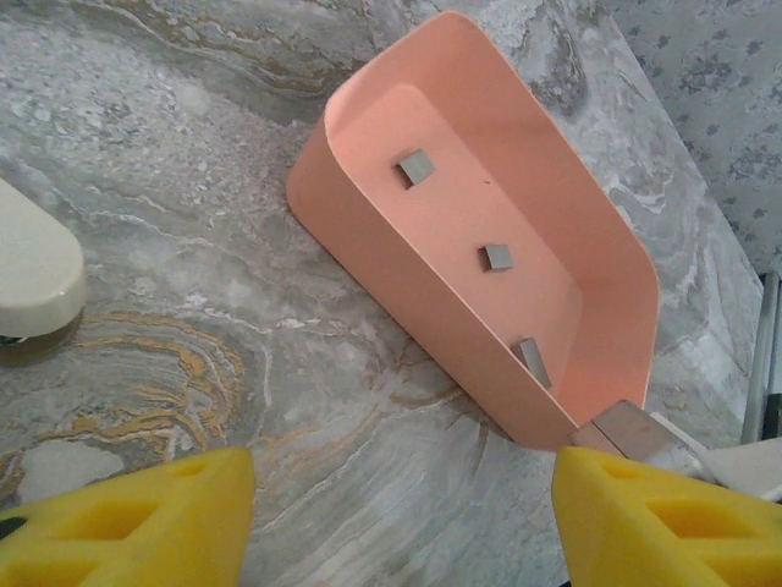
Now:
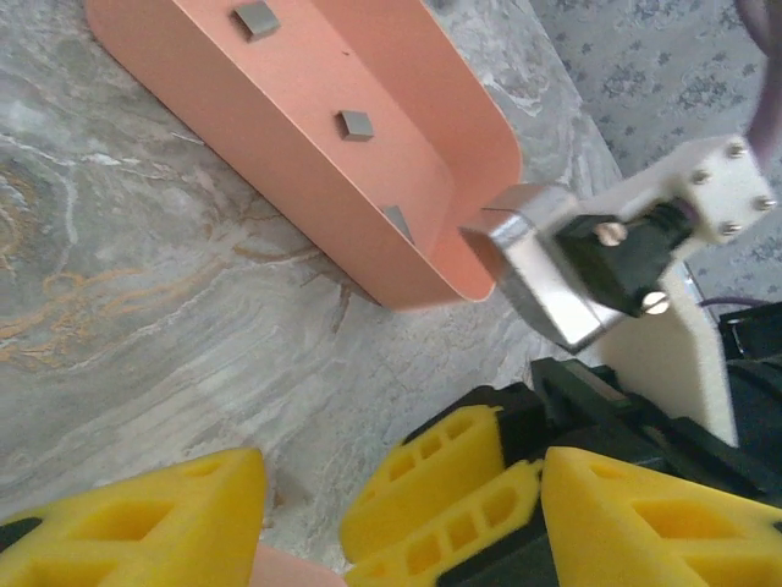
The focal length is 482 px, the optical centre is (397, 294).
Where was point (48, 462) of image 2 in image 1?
out of view
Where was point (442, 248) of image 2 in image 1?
[574, 378]
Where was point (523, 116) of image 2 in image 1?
[648, 215]
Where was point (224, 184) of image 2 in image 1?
[384, 332]
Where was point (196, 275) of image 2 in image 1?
[360, 428]
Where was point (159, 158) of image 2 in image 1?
[334, 315]
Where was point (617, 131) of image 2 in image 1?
[744, 213]
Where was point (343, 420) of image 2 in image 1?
[480, 567]
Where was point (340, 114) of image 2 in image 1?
[483, 248]
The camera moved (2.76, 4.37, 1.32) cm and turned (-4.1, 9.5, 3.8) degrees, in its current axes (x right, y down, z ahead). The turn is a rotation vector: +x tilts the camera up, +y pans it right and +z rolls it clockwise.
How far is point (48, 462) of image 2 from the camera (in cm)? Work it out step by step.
In image 1: out of view, so can't triangulate
Depth by eye ≈ 11.8 cm
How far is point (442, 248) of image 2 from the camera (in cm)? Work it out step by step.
In image 1: (574, 378)
Lens distortion: small
Without the rotation = (574, 378) rotated by (4.1, -9.5, -3.8) degrees = (490, 331)
Shift in y = 331 - 248 = 83 px
Pixels from centre = 331 - 294 = 37 px
Depth = (focal length · move down - pixels from centre · move ahead) / shift = (482 · 4.37 - 37 · 1.32) / 83 = (2106.34 - 48.84) / 83 = 2057.5 / 83 = 24.8 cm
